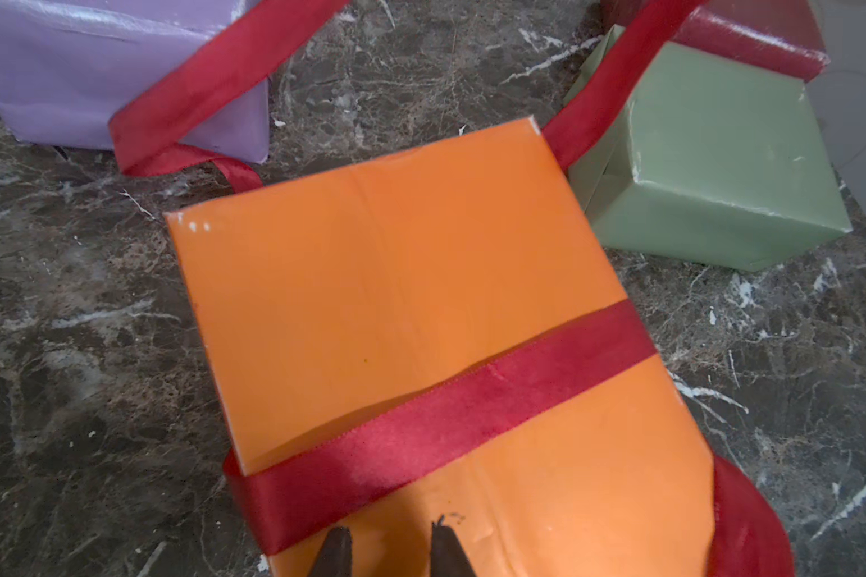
<question>Tell me the distance from the viewpoint to the lilac box @ (x=62, y=59). Answer in centimeters. A rough figure will do. Number only.</question>
<answer>18</answer>
<question>Should the TCP slide left or right to align with the olive green box @ (x=706, y=178)?</question>
<answer>right</answer>
<question>What's the distance from my viewpoint to the olive green box @ (x=706, y=178) (centimeters)? A rough figure will do. Number only.</question>
<answer>24</answer>
<question>10 cm forward along the gripper axis — would that still leave it short of the orange box @ (x=365, y=276)? Yes or no?</question>
<answer>No.</answer>
